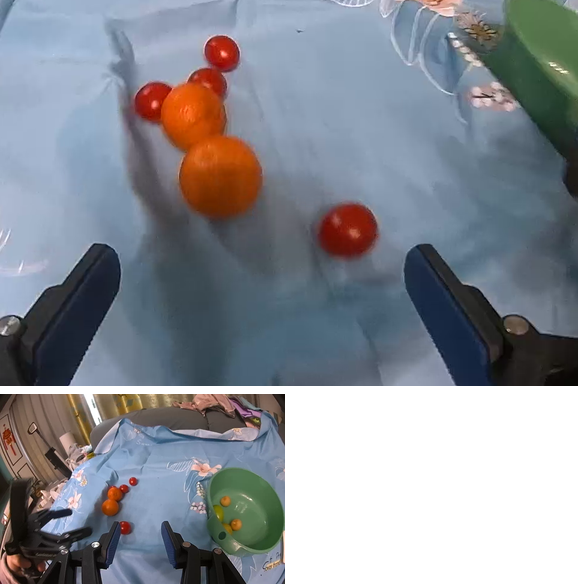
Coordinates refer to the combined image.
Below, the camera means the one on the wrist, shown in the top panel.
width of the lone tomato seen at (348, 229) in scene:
3.2 cm
